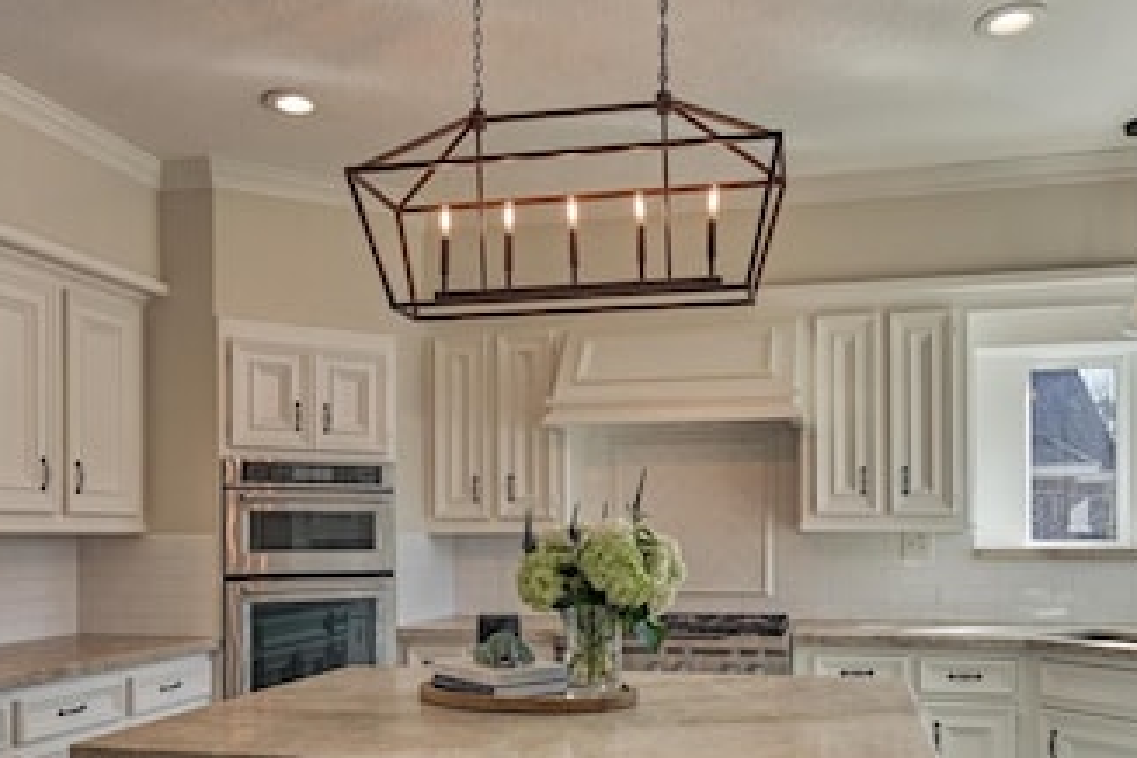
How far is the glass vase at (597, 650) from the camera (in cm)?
247.9
